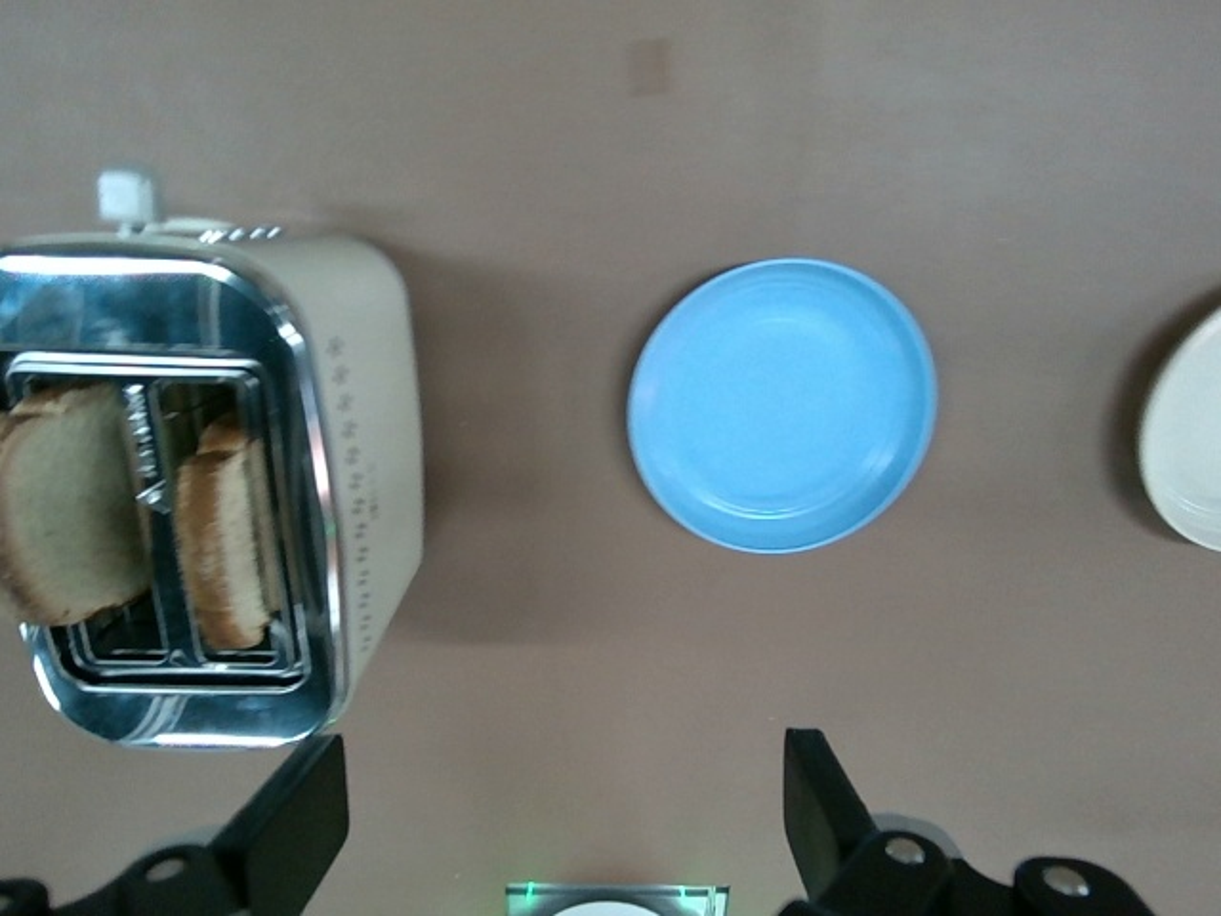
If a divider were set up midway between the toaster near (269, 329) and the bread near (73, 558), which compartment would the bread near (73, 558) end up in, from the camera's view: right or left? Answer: left
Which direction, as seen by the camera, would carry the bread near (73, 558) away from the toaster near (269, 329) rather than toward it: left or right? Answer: left
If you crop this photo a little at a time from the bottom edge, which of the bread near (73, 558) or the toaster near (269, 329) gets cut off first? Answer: the bread
